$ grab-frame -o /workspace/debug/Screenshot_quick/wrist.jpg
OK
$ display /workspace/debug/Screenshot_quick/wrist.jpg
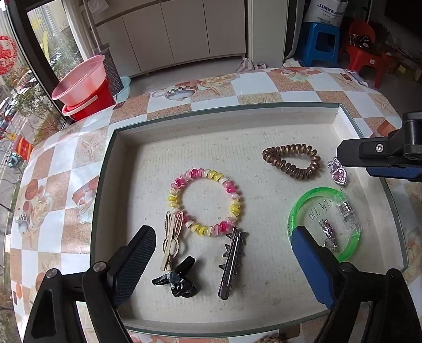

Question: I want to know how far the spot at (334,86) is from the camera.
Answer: 25.9 centimetres.

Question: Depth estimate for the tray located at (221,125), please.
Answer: 21.9 centimetres.

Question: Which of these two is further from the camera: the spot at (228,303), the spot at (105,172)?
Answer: The spot at (105,172).

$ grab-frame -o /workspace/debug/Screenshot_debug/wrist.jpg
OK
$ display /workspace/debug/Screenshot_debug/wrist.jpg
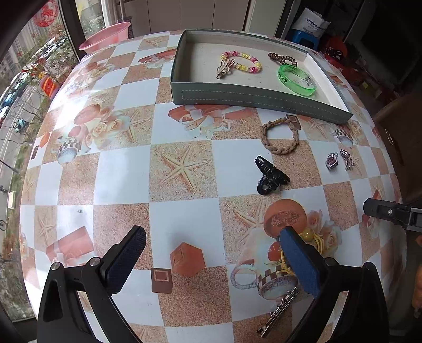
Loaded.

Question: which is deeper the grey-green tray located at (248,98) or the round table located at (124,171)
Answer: The grey-green tray.

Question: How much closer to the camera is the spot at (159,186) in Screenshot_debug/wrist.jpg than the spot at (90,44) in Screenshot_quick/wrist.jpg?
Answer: 82.8 centimetres.

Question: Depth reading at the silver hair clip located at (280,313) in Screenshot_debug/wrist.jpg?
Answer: 11.4 centimetres.

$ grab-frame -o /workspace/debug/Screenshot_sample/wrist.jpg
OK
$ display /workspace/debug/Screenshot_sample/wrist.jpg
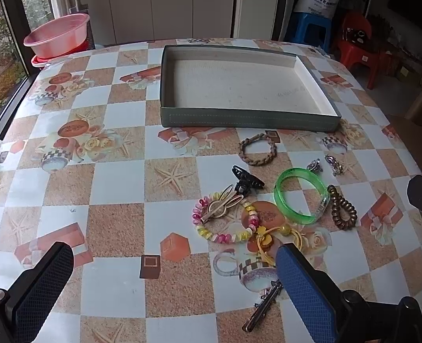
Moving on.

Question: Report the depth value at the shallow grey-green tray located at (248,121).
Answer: 34.5 centimetres.

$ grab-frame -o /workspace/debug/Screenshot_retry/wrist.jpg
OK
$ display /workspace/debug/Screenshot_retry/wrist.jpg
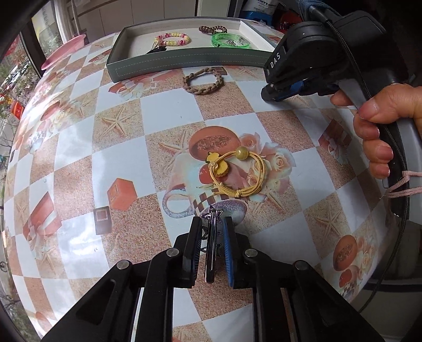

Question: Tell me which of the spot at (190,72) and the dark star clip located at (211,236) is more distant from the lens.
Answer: The spot at (190,72).

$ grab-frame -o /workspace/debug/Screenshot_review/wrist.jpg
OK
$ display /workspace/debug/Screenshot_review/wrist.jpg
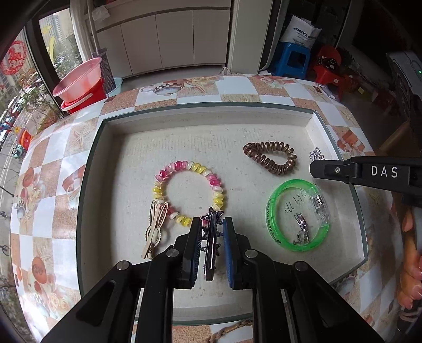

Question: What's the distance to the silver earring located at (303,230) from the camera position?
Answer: 13.8 centimetres.

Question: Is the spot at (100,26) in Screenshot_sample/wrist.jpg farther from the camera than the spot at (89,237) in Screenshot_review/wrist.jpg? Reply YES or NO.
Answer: YES.

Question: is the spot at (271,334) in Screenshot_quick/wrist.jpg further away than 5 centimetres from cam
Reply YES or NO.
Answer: YES.

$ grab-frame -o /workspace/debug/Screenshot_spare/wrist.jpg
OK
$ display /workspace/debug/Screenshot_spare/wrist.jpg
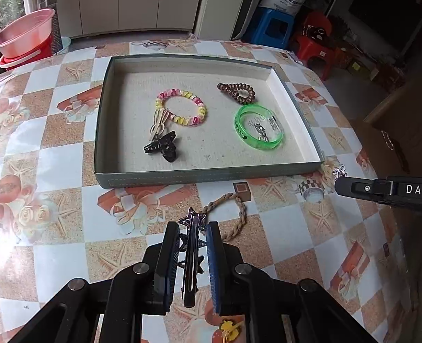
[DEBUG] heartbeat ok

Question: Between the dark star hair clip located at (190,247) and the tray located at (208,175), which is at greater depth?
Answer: The tray.

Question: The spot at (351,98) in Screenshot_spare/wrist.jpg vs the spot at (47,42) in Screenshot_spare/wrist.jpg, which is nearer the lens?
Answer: The spot at (47,42) in Screenshot_spare/wrist.jpg.

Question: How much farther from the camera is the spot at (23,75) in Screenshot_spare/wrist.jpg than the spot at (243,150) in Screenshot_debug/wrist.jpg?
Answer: 7.7 centimetres.

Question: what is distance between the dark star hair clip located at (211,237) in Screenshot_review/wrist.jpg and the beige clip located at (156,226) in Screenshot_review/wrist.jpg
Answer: 5.6 centimetres.

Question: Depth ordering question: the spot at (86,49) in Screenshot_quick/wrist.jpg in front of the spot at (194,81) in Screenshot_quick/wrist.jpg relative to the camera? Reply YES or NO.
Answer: NO.

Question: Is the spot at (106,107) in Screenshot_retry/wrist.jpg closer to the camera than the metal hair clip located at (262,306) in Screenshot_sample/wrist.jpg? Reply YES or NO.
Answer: YES.

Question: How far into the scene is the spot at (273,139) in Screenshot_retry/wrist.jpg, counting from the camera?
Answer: 17.4 centimetres.

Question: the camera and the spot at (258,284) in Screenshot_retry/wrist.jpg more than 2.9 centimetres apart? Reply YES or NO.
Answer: YES.

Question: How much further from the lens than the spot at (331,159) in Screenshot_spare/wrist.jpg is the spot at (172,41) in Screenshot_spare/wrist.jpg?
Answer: 5.0 centimetres.

